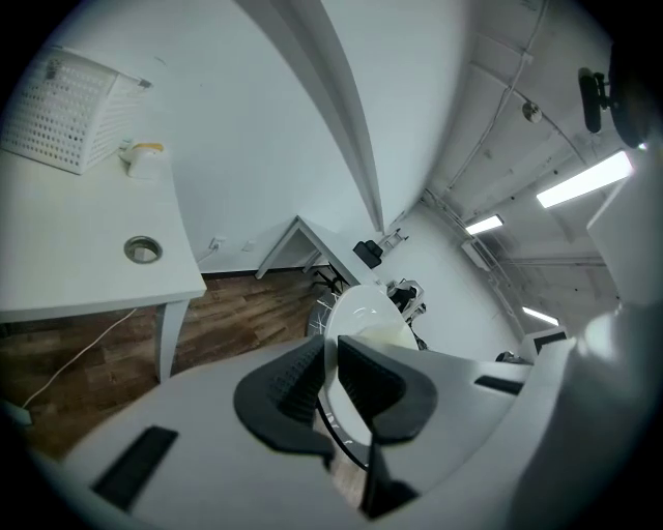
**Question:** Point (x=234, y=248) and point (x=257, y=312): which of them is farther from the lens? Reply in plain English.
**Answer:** I think point (x=257, y=312).

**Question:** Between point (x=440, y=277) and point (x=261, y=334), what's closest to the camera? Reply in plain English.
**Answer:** Point (x=261, y=334), I think.

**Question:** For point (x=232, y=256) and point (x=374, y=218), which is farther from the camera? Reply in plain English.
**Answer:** It's point (x=374, y=218).

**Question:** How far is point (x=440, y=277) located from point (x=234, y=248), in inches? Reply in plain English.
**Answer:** Just about 185.9 inches.

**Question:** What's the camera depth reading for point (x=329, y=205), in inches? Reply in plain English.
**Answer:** Close to 56.6 inches.

